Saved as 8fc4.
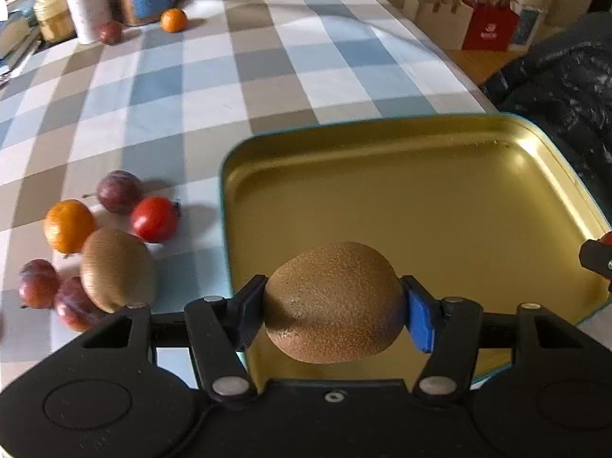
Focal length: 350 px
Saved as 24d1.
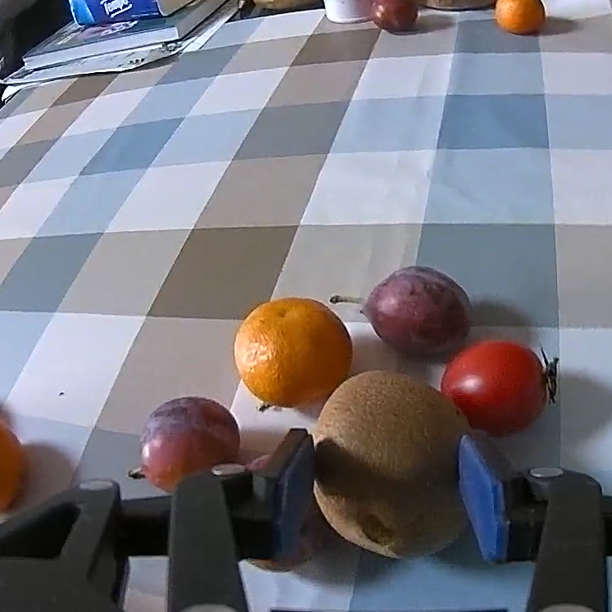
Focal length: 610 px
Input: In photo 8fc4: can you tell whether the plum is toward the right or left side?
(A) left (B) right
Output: (A) left
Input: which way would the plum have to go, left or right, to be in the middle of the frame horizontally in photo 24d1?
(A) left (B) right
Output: (B) right
